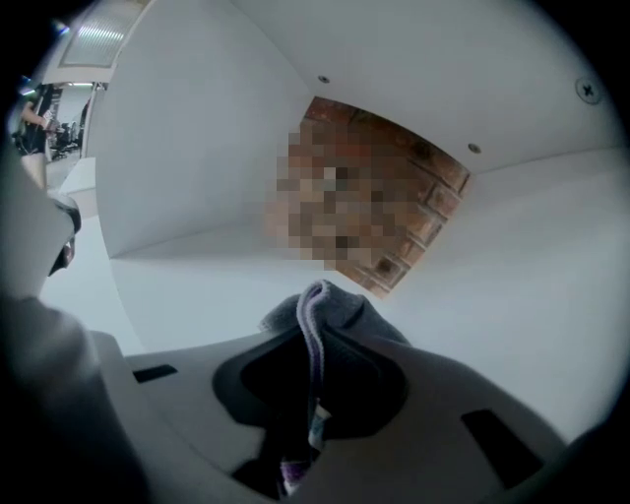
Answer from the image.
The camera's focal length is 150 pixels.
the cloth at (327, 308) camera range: 107 millimeters
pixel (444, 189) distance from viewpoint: 209 millimeters
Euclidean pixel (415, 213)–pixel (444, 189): 71 millimeters
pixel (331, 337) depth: 93 millimeters
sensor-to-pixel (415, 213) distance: 243 millimeters
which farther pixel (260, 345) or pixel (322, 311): Pixel (322, 311)
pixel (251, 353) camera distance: 62 millimeters
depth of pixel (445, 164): 195 millimeters
